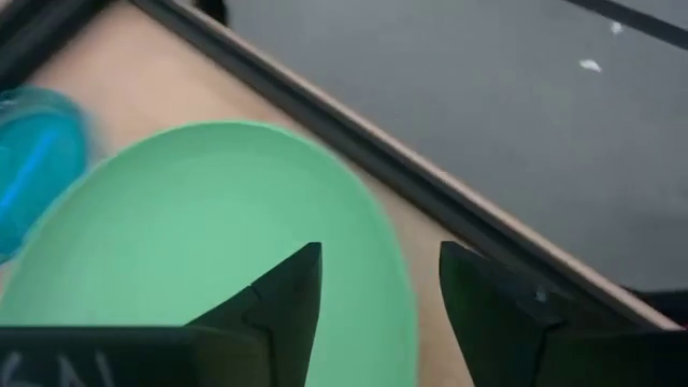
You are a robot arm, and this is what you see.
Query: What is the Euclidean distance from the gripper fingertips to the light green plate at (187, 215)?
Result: 17.9 centimeters
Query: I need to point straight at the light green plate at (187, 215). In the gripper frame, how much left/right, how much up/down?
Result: left by 12.0 centimeters / down by 4.1 centimeters
